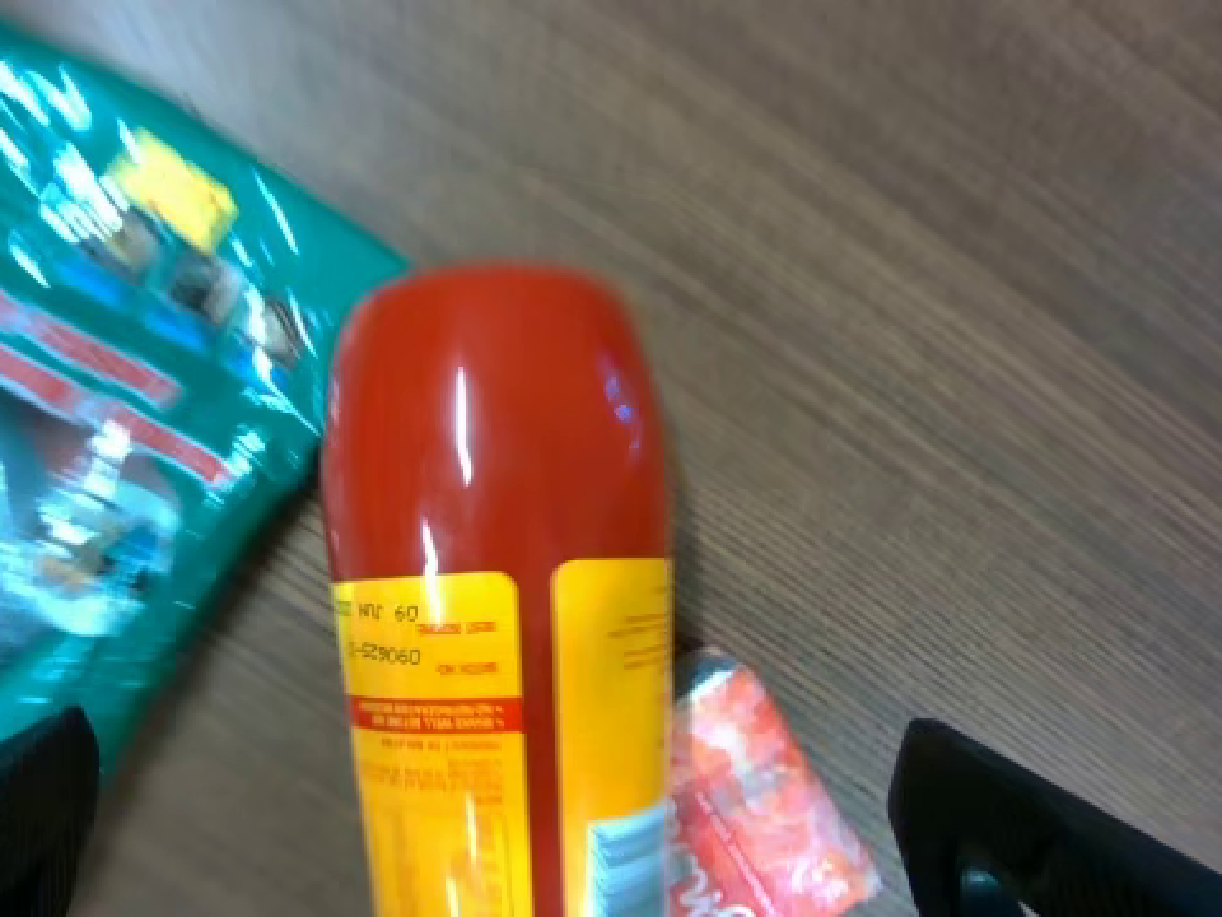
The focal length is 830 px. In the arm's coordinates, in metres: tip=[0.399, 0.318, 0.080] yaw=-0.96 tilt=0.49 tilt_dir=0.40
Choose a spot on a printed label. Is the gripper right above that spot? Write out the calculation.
Printed label: pixel (426, 625)
Going straight down, the gripper lands at: (473, 705)
Gap right in the picture ≈ -0.006 m
Gap up in the picture ≈ 0.012 m
Picture right, in the arm's axes = (cos(yaw), sin(yaw)) = (cos(-0.96), sin(-0.96)) = (0.574, -0.819)
Picture up, in the arm's axes = (-sin(yaw), cos(yaw)) = (0.819, 0.574)
Move = gap right × picture right + gap up × picture up = -0.006 × (0.574, -0.819) + 0.012 × (0.819, 0.574) = (0.006, 0.012) m
New position = tip + move = (0.399, 0.318) + (0.006, 0.012) = (0.405, 0.330) m
Length of the move = √(0.006² + 0.012²) = 0.013 m
Lined up (within 0.02 m)? 0.013 < 0.02, so yes
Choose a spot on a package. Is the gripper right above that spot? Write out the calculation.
Package: pixel (24, 294)
Going straight down, the gripper lands at: (473, 705)
Gap right in the picture ≈ -0.086 m
Gap up in the picture ≈ 0.070 m
Picture right, in the arm's axes = (cos(yaw), sin(yaw)) = (cos(-0.96), sin(-0.96)) = (0.574, -0.819)
Picture up, in the arm's axes = (-sin(yaw), cos(yaw)) = (0.819, 0.574)
Move = gap right × picture right + gap up × picture up = -0.086 × (0.574, -0.819) + 0.070 × (0.819, 0.574) = (0.008, 0.111) m
New position = tip + move = (0.399, 0.318) + (0.008, 0.111) = (0.407, 0.429) m
Length of the move = √(0.008² + 0.111²) = 0.111 m
Lined up (within 0.02 m)? 0.111 ≥ 0.02, so no
